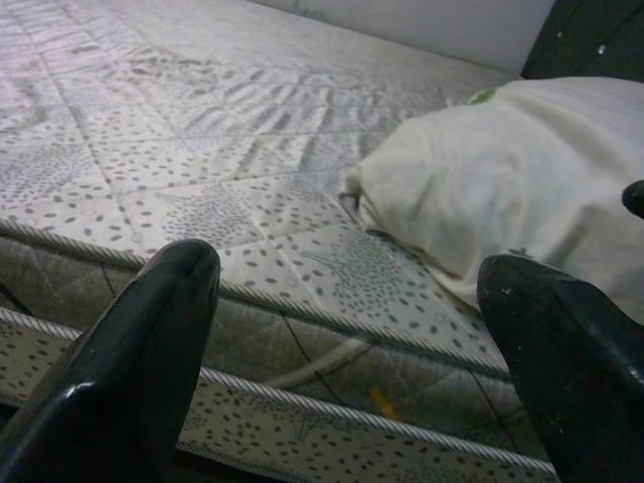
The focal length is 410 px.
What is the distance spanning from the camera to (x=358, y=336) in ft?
0.993

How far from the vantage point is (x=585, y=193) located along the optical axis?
0.272 metres

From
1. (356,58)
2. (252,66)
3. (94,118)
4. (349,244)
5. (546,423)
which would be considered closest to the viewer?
(546,423)

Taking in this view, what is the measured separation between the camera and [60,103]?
47.9cm

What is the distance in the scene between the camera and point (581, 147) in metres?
0.299

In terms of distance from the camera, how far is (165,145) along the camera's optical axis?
452mm

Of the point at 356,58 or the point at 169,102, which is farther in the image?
the point at 356,58

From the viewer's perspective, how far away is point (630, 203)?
24.8cm

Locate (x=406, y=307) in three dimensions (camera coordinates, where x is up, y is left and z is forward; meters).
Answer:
(-0.055, -0.065, 0.333)

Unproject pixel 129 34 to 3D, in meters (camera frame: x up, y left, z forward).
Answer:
(0.384, 0.369, 0.760)

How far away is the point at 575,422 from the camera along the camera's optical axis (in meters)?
0.067

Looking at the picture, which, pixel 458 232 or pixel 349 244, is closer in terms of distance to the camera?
pixel 458 232

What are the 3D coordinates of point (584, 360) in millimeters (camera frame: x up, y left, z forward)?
(-19, -41, 64)

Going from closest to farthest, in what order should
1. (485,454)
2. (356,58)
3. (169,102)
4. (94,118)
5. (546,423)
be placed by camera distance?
(546,423), (485,454), (94,118), (169,102), (356,58)

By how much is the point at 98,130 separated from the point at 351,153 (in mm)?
306

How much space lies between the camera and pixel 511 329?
86mm

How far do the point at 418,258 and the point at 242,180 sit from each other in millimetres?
197

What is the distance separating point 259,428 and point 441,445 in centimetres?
14.9

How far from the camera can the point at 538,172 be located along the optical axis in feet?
0.985

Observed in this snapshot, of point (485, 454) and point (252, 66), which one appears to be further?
point (252, 66)

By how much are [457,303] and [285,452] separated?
0.202 meters

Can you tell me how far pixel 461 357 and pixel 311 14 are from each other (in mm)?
1385

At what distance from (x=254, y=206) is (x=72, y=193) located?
6.10 inches
